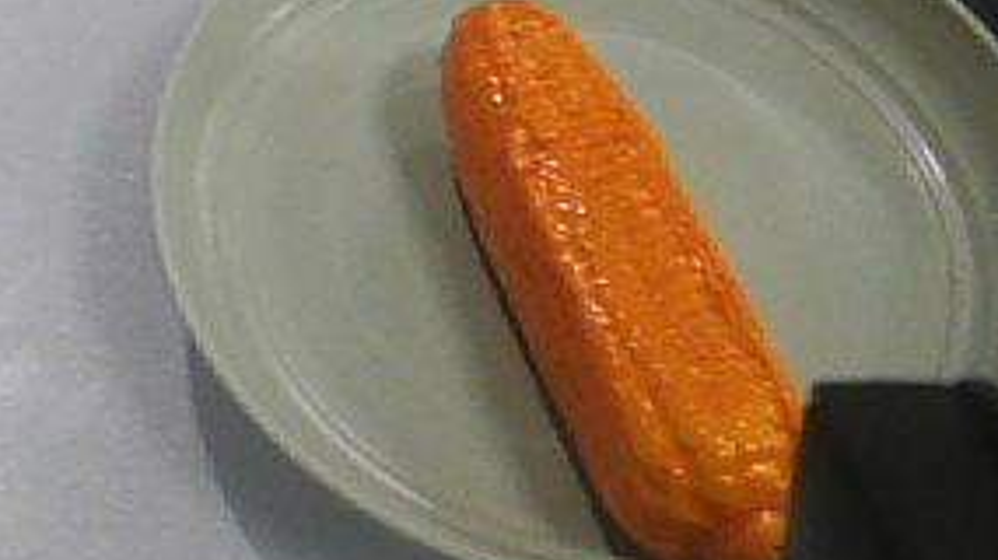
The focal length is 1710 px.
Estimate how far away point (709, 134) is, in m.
0.403
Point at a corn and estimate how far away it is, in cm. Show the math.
Position in the image: (663, 372)
Endpoints: (522, 333), (713, 238)
Size in the image = sqrt((713 - 522)**2 + (333 - 238)**2) = 213 px
Real size ~ 4.2 cm
Distance from the camera = focal length * real size / size in the image = 1710 * 4.2 / 213 = 33.7 cm
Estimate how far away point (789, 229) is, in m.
0.386
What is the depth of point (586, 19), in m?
0.424
